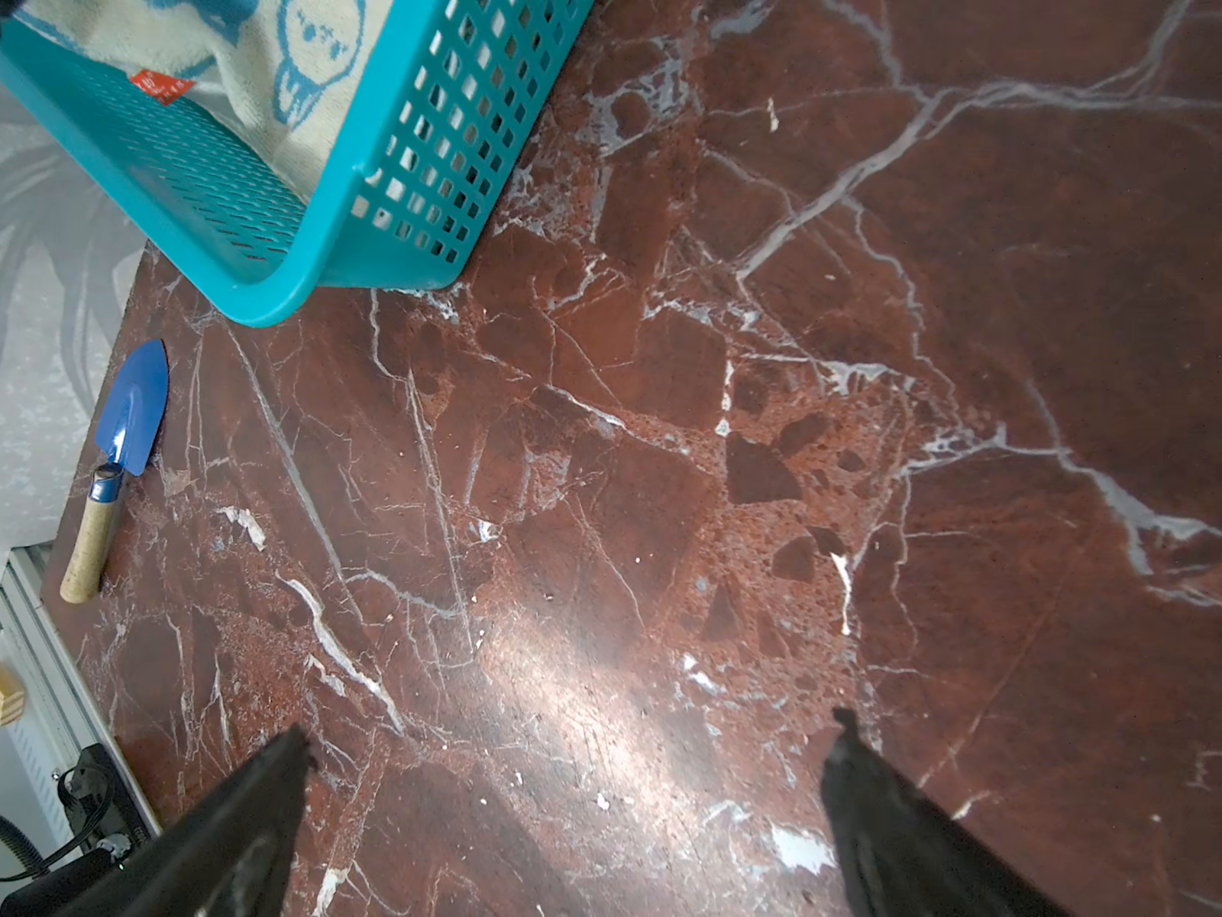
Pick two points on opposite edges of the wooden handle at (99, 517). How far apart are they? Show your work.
Physical size: about 11.0 cm
Edge pixels: (74, 603), (113, 471)
Size in the image = sqrt((113 - 74)^2 + (603 - 471)^2) = 138 px
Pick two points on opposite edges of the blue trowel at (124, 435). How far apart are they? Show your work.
Physical size: about 21.0 cm
Edge pixels: (66, 601), (158, 339)
Size in the image = sqrt((158 - 66)^2 + (601 - 339)^2) = 278 px
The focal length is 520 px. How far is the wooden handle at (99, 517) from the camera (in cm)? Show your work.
Depth = focal length * physical size / size in the image = 520 * 11.0 / 138 = 41.4 cm
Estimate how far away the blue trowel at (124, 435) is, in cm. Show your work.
Depth = focal length * physical size / size in the image = 520 * 21.0 / 278 = 39.3 cm
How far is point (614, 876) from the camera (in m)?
0.22
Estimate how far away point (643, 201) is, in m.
0.22
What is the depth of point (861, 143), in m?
0.18
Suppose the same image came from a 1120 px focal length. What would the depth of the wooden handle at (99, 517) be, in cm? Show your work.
Depth = focal length * physical size / size in the image = 1120 * 11.0 / 138 = 89.3 cm
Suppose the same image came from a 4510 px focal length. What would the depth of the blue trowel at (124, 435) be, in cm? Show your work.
Depth = focal length * physical size / size in the image = 4510 * 21.0 / 278 = 340.7 cm
